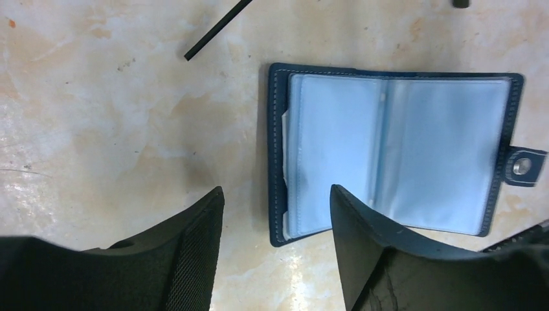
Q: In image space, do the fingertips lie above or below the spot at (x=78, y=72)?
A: Below.
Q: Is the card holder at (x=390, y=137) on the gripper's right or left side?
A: Right.
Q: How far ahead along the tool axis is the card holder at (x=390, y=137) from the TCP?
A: 1.5 in.
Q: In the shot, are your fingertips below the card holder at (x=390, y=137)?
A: Yes.
